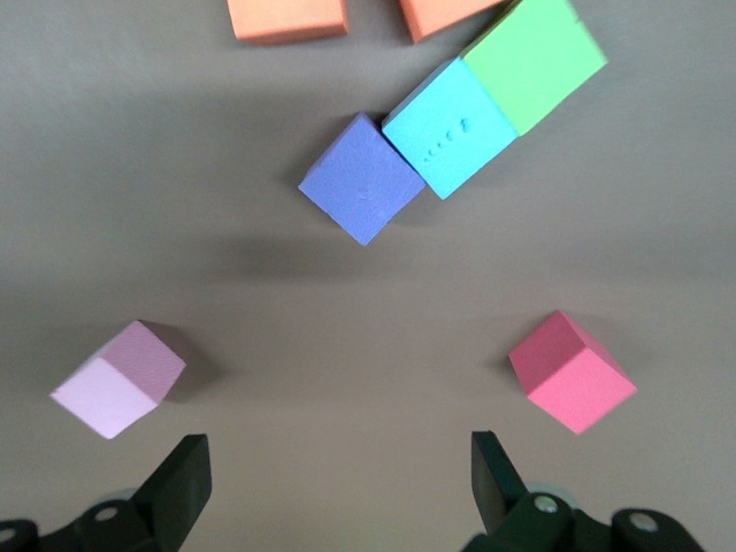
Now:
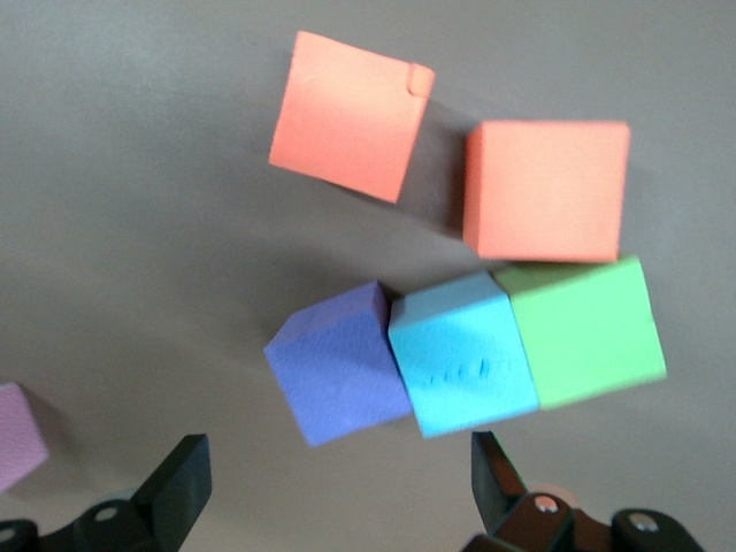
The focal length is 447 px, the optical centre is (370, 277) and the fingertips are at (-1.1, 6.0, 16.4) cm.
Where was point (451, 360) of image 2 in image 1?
[438, 130]
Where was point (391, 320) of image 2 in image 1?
[382, 124]
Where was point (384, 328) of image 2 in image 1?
[378, 129]
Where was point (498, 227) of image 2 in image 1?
[429, 3]
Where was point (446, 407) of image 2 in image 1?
[449, 168]
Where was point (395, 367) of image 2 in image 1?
[398, 155]
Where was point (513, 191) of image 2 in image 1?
out of view
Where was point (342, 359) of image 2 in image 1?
[358, 167]
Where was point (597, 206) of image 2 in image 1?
out of view
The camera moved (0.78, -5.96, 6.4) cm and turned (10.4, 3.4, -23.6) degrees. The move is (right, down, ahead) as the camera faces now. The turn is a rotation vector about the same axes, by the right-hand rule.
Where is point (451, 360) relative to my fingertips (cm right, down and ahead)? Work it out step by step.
Same point in image 1: (438, 130)
Lens distortion: small
With the camera's turn undone = (438, 130) rotated by (-10.4, -3.4, 23.6) degrees = (444, 246)
Parallax in y = 246 - 360 = -114 px
Pixels from centre = 246 - 277 = -31 px
Depth = (focal length * move down - pixels from centre * move ahead) / parallax = (447 * (-5.96) - (-31) * 6.4) / (-114) = (-2664.12 - (-198.4)) / (-114) = -2465.72 / (-114) = 21.6 cm
Right of the camera = (x - centre x) * depth / focal length = (451 - 370) * 21.6 / 447 = 3.9 cm
Down from the camera = (y - centre y) * depth / focal length = (360 - 277) * 21.6 / 447 = 4.0 cm
From the fingertips = (right, down, depth) - fingertips = (3.9, 4.0, 21.6) - (-1.1, 6.0, 16.4) = (5.0, -2.0, 5.2) cm
Between the fingers? no
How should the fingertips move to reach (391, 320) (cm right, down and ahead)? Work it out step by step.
Same point in image 1: (382, 124)
Lens distortion: small
With the camera's turn undone = (382, 124) rotated by (-10.4, -3.4, 23.6) degrees = (398, 220)
Parallax in y = 220 - 320 = -100 px
Pixels from centre = 220 - 277 = -57 px
Depth = (focal length * move down - pixels from centre * move ahead) / parallax = (447 * (-5.96) - (-57) * 6.4) / (-100) = (-2664.12 - (-364.8)) / (-100) = -2299.32 / (-100) = 23.0 cm
Right of the camera = (x - centre x) * depth / focal length = (391 - 370) * 23.0 / 447 = 1.1 cm
Down from the camera = (y - centre y) * depth / focal length = (320 - 277) * 23.0 / 447 = 2.2 cm
From the fingertips = (right, down, depth) - fingertips = (1.1, 2.2, 23.0) - (-1.1, 6.0, 16.4) = (2.2, -3.8, 6.6) cm
Between the fingers? no
